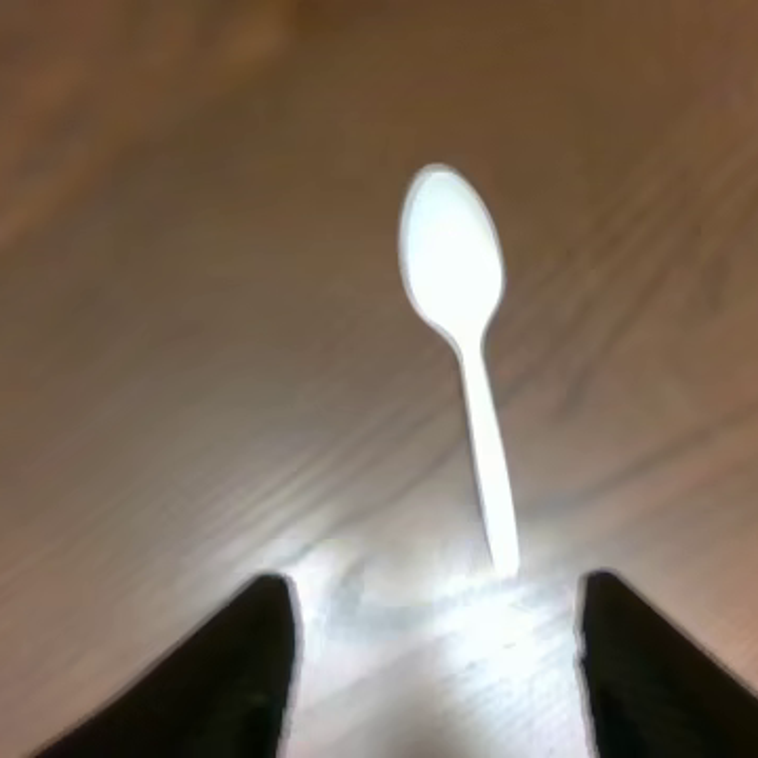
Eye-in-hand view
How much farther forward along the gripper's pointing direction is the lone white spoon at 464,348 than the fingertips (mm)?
Something like 180 mm.
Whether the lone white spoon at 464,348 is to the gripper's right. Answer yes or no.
Yes
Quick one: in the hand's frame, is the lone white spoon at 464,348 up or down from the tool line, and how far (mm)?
It's 32 mm down in the gripper's frame.
